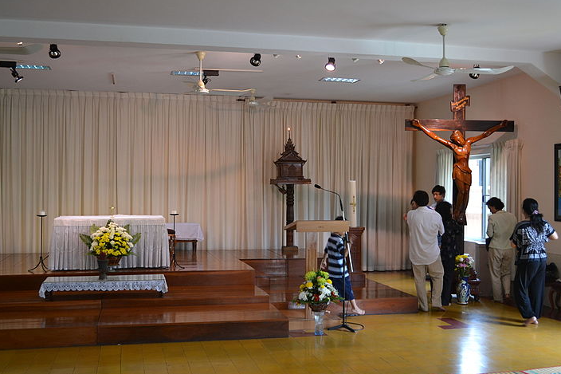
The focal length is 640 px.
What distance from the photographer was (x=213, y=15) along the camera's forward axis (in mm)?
6699

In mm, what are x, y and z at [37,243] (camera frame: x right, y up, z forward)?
(-4487, -1043, 11816)

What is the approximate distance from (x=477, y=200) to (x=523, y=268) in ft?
11.2

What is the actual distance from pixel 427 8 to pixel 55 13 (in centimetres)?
380

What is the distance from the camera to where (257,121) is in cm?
1280

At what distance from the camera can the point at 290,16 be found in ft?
22.0

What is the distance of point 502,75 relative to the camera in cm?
1012

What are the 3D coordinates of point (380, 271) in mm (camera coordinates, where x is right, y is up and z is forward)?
(2080, -1757, 13230)

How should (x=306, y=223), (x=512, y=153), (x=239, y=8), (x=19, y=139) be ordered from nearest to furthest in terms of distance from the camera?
1. (x=239, y=8)
2. (x=306, y=223)
3. (x=512, y=153)
4. (x=19, y=139)

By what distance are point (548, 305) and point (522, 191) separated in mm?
1746

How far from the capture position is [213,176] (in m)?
12.6

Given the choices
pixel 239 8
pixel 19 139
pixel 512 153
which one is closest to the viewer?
pixel 239 8

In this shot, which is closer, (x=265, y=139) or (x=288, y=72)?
(x=288, y=72)

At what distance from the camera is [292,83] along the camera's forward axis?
11195mm

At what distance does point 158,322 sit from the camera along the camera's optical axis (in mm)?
7301

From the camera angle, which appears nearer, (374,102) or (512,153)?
(512,153)

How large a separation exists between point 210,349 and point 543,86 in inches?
241

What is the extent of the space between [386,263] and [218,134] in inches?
173

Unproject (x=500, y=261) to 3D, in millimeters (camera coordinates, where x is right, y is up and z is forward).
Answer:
(3312, -1126, 9536)

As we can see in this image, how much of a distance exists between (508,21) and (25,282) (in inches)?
268

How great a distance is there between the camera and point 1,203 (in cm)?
1170

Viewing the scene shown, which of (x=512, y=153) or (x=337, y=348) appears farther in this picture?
(x=512, y=153)

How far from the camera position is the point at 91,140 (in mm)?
12078
